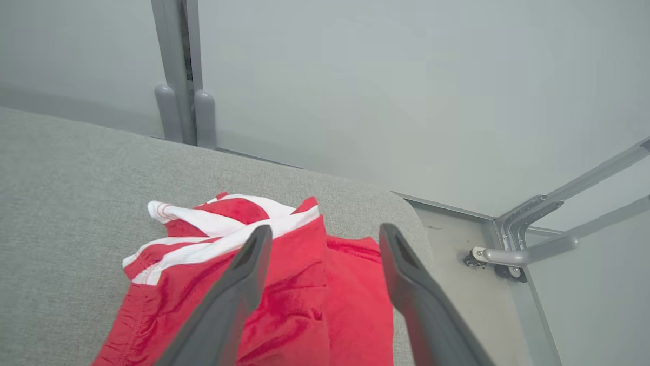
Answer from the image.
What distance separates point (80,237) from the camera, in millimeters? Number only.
243
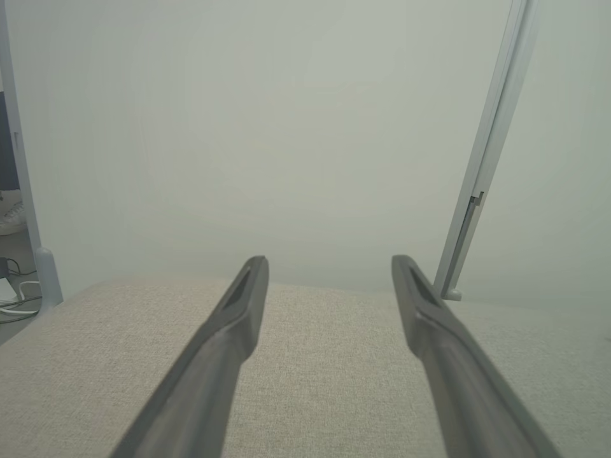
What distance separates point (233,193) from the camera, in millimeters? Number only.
715
